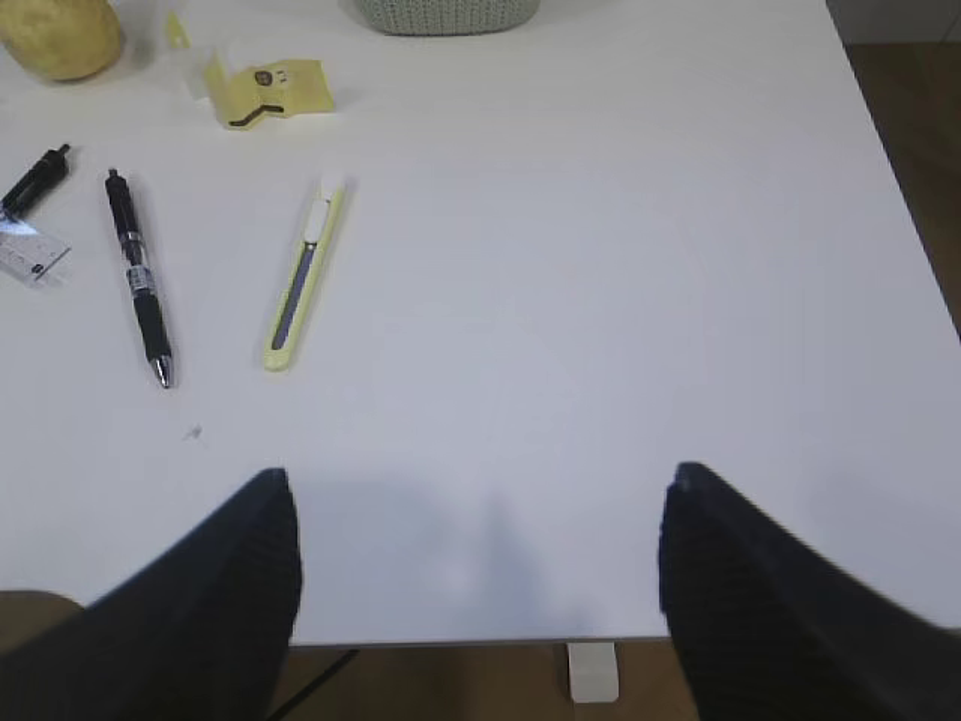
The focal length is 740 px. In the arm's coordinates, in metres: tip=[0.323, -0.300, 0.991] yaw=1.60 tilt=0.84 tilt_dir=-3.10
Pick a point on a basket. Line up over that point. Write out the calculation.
Basket: at (445, 21)
Going straight down, the gripper lands at: (473, 595)
Gap right in the image ≈ -0.015 m
Gap up in the image ≈ 0.357 m
Image right, in the arm's axes = (cos(yaw), sin(yaw)) = (cos(1.60), sin(1.60)) = (-0.029, 1.000)
Image up, in the arm's axes = (-sin(yaw), cos(yaw)) = (-1.000, -0.029)
Move = gap right · image right + gap up · image up = -0.015 · (-0.029, 1.000) + 0.357 · (-1.000, -0.029) = (-0.357, -0.025) m
Target = tip + move = (0.323, -0.300) + (-0.357, -0.025) = (-0.034, -0.325) m
Length of the move = √((-0.357)² + (-0.025)²) = 0.358 m
Lined up to begin with (within 0.02 m)? 0.358 ≥ 0.02, so no
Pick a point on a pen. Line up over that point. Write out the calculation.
Pen: at (122, 203)
Going straight down, the gripper lands at: (473, 595)
Gap right in the image ≈ -0.192 m
Gap up in the image ≈ 0.209 m
Image right, in the arm's axes = (cos(yaw), sin(yaw)) = (cos(1.60), sin(1.60)) = (-0.029, 1.000)
Image up, in the arm's axes = (-sin(yaw), cos(yaw)) = (-1.000, -0.029)
Move = gap right · image right + gap up · image up = -0.192 · (-0.029, 1.000) + 0.209 · (-1.000, -0.029) = (-0.203, -0.198) m
Target = tip + move = (0.323, -0.300) + (-0.203, -0.198) = (0.120, -0.498) m
Length of the move = √((-0.203)² + (-0.198)²) = 0.284 m
Lined up to begin with (within 0.02 m)? 0.284 ≥ 0.02, so no
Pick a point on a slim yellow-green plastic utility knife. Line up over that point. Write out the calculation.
Slim yellow-green plastic utility knife: at (316, 239)
Going straight down, the gripper lands at: (473, 595)
Gap right in the image ≈ -0.084 m
Gap up in the image ≈ 0.185 m
Image right, in the arm's axes = (cos(yaw), sin(yaw)) = (cos(1.60), sin(1.60)) = (-0.029, 1.000)
Image up, in the arm's axes = (-sin(yaw), cos(yaw)) = (-1.000, -0.029)
Move = gap right · image right + gap up · image up = -0.084 · (-0.029, 1.000) + 0.185 · (-1.000, -0.029) = (-0.183, -0.089) m
Target = tip + move = (0.323, -0.300) + (-0.183, -0.089) = (0.140, -0.389) m
Length of the move = √((-0.183)² + (-0.089)²) = 0.203 m
Lined up to begin with (within 0.02 m)? 0.203 ≥ 0.02, so no
